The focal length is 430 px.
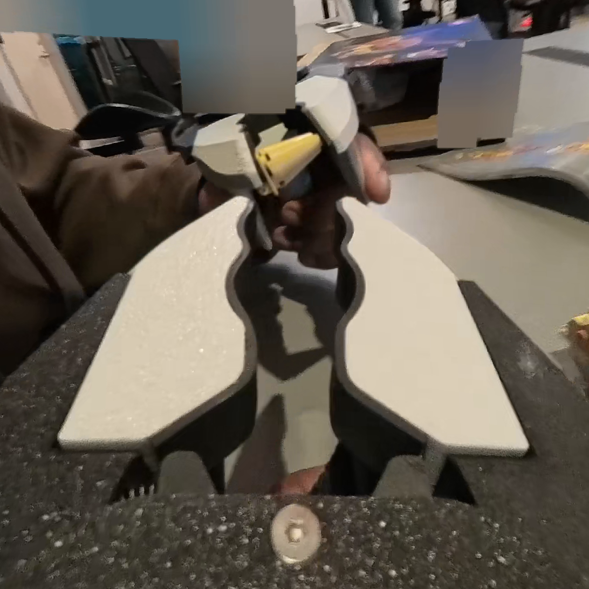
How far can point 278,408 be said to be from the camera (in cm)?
23.4

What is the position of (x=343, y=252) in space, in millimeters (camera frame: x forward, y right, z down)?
(103, 12, -11)

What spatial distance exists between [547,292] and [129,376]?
250mm

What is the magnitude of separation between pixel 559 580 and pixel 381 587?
0.064 feet

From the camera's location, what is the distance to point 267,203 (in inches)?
9.60

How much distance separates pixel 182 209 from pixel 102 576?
0.290 meters

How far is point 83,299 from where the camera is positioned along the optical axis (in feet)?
0.898

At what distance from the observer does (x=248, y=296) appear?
311 millimetres

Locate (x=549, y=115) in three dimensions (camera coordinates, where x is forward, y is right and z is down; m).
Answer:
(0.446, 0.276, -0.197)

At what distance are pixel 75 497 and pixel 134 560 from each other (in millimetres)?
14

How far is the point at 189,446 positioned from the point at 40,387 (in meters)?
0.026

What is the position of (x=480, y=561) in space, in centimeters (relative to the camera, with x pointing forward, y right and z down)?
(5.3, 2.1, 2.9)

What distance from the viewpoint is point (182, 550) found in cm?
5.3

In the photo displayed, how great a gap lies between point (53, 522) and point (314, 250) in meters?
0.204

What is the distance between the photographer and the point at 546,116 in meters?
0.447

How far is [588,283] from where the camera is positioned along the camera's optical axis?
0.251 meters

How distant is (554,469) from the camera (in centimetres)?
6.6

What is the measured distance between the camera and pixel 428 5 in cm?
448.0
